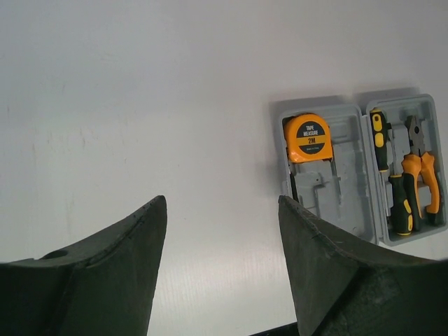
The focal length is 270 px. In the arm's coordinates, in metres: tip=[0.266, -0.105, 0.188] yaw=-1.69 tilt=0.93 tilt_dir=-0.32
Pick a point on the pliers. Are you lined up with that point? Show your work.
Pliers: pixel (417, 164)
Spot straight below the gripper: (186, 188)
Offset right in the picture ≈ 0.319 m
Offset up in the picture ≈ 0.028 m
Picture right, in the arm's axes = (cos(yaw), sin(yaw)) = (cos(-1.69), sin(-1.69)) = (-0.119, -0.993)
Picture up, in the arm's axes = (-sin(yaw), cos(yaw)) = (0.993, -0.119)
Move = offset right · picture right + offset up · picture up = 0.319 · (-0.119, -0.993) + 0.028 · (0.993, -0.119) = (-0.010, -0.320) m
New position = tip + move = (0.266, -0.105) + (-0.010, -0.320) = (0.256, -0.425) m
Distance to move = √((-0.010)² + (-0.320)²) = 0.320 m
Lined up (within 0.02 m)? 0.320 ≥ 0.02, so no
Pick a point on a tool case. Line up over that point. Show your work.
Tool case: pixel (344, 189)
Spot straight below the gripper: (186, 188)
Offset right in the picture ≈ 0.207 m
Offset up in the picture ≈ -0.005 m
Picture right, in the arm's axes = (cos(yaw), sin(yaw)) = (cos(-1.69), sin(-1.69)) = (-0.119, -0.993)
Picture up, in the arm's axes = (-sin(yaw), cos(yaw)) = (0.993, -0.119)
Move = offset right · picture right + offset up · picture up = 0.207 · (-0.119, -0.993) + (-0.005) · (0.993, -0.119) = (-0.030, -0.205) m
New position = tip + move = (0.266, -0.105) + (-0.030, -0.205) = (0.236, -0.310) m
Distance to move = √((-0.030)² + (-0.205)²) = 0.207 m
Lined up before moving (within 0.02 m)? 0.207 ≥ 0.02, so no
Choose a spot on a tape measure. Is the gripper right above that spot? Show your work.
Tape measure: pixel (306, 132)
Spot straight below the gripper: (186, 188)
Offset right in the picture ≈ 0.143 m
Offset up in the picture ≈ 0.065 m
Picture right, in the arm's axes = (cos(yaw), sin(yaw)) = (cos(-1.69), sin(-1.69)) = (-0.119, -0.993)
Picture up, in the arm's axes = (-sin(yaw), cos(yaw)) = (0.993, -0.119)
Move = offset right · picture right + offset up · picture up = 0.143 · (-0.119, -0.993) + 0.065 · (0.993, -0.119) = (0.048, -0.150) m
New position = tip + move = (0.266, -0.105) + (0.048, -0.150) = (0.314, -0.255) m
Distance to move = √(0.048² + (-0.150)²) = 0.157 m
Lined up (within 0.02 m)? 0.157 ≥ 0.02, so no
